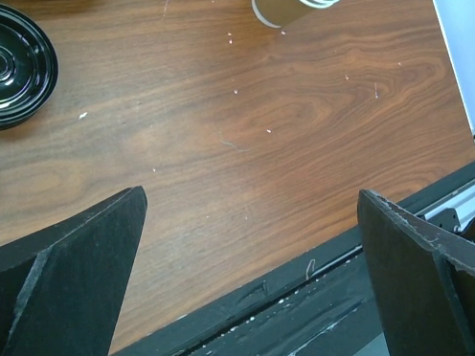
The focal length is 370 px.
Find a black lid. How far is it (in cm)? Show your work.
Location: (8, 62)
Endpoints: (8, 7), (8, 127)
Apparent size = 127 - 7 = 120 px
Actual size: about 9.3 cm
Depth = focal length * actual size / apparent size = 370 * 9.3 / 120 = 28.7 cm
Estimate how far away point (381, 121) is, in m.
0.586
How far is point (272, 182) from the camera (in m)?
0.468
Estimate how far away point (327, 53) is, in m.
0.548
